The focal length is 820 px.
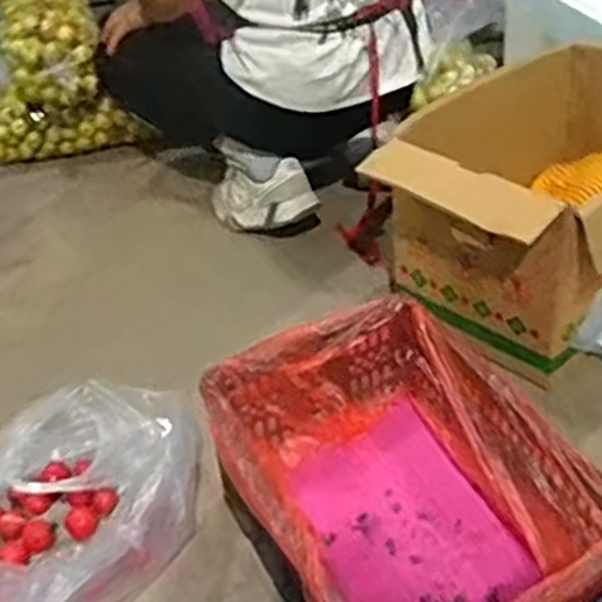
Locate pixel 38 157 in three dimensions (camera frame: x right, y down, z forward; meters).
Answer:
(-0.578, -0.321, 1.873)

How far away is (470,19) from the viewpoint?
6.552 ft

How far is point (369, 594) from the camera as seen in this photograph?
91.7 centimetres

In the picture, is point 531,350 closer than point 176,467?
No

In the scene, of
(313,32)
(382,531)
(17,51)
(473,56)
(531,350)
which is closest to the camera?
(382,531)

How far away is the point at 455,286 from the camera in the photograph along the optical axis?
1.224 m

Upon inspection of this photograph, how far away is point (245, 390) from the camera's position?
0.997 metres

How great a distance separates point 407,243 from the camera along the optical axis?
4.110ft

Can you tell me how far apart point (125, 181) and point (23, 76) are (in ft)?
0.941

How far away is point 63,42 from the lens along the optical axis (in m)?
1.701

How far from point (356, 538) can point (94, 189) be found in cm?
108.5

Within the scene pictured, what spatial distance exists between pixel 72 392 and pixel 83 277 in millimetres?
467

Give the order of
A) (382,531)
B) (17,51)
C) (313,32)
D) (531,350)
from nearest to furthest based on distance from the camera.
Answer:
(382,531)
(531,350)
(313,32)
(17,51)

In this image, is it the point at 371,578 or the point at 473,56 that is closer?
the point at 371,578

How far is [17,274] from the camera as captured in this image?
1552 mm

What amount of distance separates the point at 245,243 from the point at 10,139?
0.626 meters

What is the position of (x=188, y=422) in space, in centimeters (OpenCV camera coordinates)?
(-14.1, 15.4, 107.2)

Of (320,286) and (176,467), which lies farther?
(320,286)

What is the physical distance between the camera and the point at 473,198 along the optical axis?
1.015 meters

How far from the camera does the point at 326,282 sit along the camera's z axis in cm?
148.7

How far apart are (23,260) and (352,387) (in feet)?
2.650

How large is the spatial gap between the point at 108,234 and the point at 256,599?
837 millimetres

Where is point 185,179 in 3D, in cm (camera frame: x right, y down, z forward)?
(-24.8, -26.6, 180.3)
